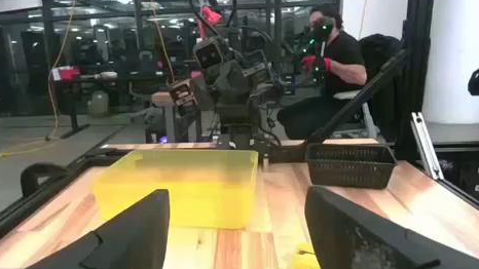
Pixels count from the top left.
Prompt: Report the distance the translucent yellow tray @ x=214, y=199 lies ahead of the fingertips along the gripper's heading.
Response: The translucent yellow tray @ x=214, y=199: 32.5 cm.

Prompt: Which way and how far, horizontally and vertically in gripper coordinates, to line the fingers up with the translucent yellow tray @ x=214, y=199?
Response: It's 0.6 cm to the left and 18.4 cm down in the gripper's frame.

